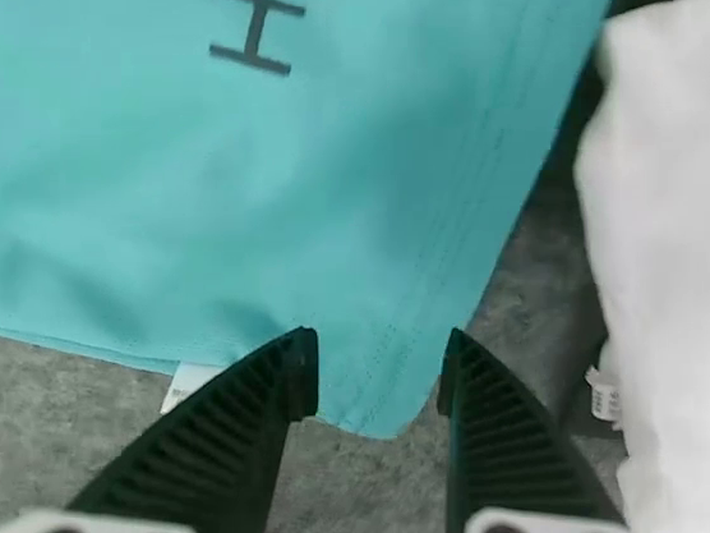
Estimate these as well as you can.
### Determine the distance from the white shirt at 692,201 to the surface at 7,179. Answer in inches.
about 6.4 in

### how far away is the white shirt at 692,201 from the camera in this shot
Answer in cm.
about 12.4 cm

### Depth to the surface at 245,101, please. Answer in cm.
about 14.1 cm

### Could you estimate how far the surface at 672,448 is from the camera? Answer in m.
about 0.147 m

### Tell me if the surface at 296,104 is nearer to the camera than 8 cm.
nope

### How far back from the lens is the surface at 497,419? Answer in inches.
about 4.0 in

